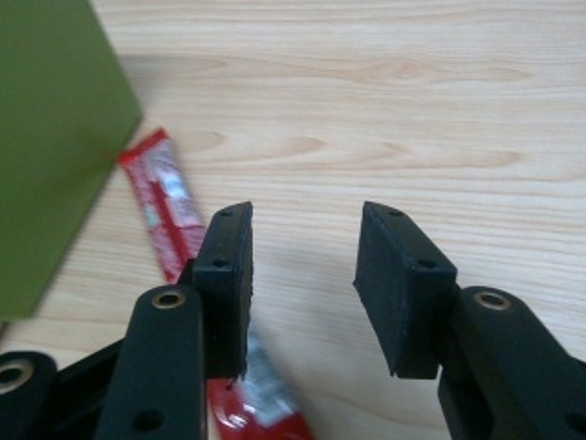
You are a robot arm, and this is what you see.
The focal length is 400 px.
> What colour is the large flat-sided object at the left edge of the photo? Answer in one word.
Green
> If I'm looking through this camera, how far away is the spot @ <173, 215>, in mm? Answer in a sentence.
The distance between the lens and the spot @ <173, 215> is 165 millimeters.
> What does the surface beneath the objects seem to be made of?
Light wood or wood-effect laminate
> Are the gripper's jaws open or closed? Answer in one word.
Open
